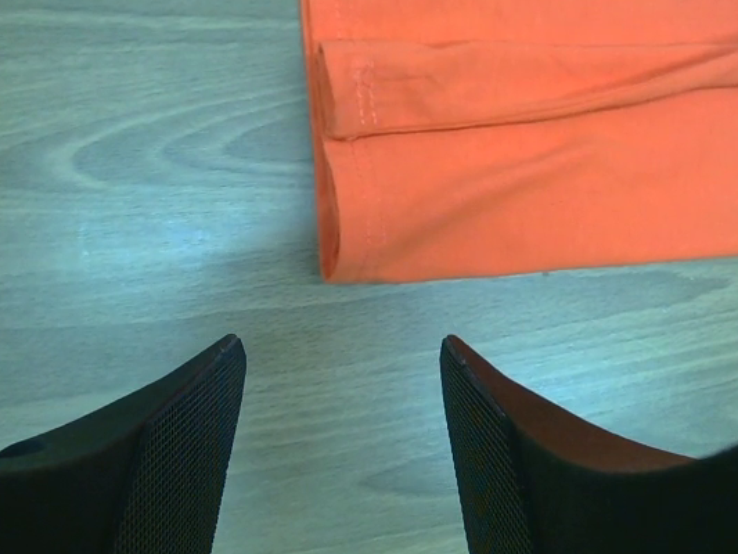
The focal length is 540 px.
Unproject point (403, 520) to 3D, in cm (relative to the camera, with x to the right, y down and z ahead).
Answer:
(1.5, 10.6, 23.5)

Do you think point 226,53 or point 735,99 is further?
point 735,99

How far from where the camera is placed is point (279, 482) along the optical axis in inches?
8.85

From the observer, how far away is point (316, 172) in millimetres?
218

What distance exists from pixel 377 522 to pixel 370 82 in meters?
0.18

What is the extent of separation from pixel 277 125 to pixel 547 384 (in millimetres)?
162

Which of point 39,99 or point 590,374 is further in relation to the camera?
point 590,374

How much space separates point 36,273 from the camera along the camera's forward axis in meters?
0.20

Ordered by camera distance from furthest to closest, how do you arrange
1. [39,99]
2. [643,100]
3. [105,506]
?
[643,100] → [39,99] → [105,506]

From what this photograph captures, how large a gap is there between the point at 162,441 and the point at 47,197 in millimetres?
158

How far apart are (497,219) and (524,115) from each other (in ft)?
0.15

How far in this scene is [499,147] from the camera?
22.6 cm

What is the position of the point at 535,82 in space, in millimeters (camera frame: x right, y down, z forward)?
(71, -83, 231)

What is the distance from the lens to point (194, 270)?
215 millimetres

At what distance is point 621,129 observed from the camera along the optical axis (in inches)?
9.41

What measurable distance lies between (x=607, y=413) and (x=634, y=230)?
3.31 inches

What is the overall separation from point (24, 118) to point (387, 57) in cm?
13.9

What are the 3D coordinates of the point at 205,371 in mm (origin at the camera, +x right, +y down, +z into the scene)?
(-34, 20, 112)

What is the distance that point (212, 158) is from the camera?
21.4 centimetres

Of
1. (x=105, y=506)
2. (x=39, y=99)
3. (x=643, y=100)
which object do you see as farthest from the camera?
(x=643, y=100)

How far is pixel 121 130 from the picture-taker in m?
0.21

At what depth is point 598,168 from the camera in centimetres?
23.6

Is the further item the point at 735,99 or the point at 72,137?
the point at 735,99
